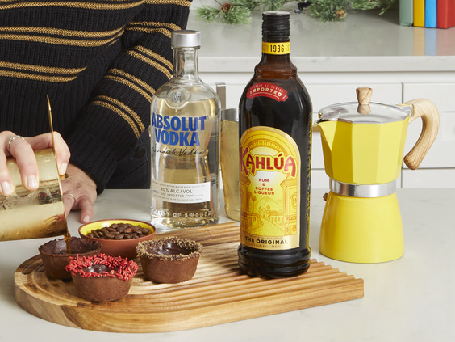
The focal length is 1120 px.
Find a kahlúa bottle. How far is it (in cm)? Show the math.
Position in the image: (274, 159)
Edges: (274, 276), (277, 11)
Size in pixels = sqrt((277 - 274)^2 + (276 - 11)^2) = 265 px
Actual size ≈ 28.7 cm
Depth = focal length * actual size / size in pixels = 1120 * 28.7 / 265 = 121.3 cm
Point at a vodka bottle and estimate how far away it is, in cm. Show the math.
Position in the image: (184, 142)
Edges: (184, 226), (185, 31)
Size in pixels = sqrt((185 - 184)^2 + (226 - 31)^2) = 195 px
Actual size ≈ 24.8 cm
Depth = focal length * actual size / size in pixels = 1120 * 24.8 / 195 = 142.4 cm
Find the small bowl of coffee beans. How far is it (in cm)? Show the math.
Position in the image: (118, 235)
Edges: (78, 233), (153, 237)
Size in pixels = sqrt((153 - 78)^2 + (237 - 233)^2) = 75 px
Actual size ≈ 8.7 cm
Depth = focal length * actual size / size in pixels = 1120 * 8.7 / 75 = 129.9 cm
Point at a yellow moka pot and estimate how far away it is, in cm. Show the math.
Position in the image: (368, 174)
Edges: (352, 261), (371, 90)
Size in pixels = sqrt((371 - 352)^2 + (261 - 90)^2) = 172 px
Actual size ≈ 20.2 cm
Depth = focal length * actual size / size in pixels = 1120 * 20.2 / 172 = 131.5 cm
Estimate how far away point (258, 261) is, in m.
1.242
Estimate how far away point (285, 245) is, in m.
1.233
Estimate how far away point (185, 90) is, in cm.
142.1
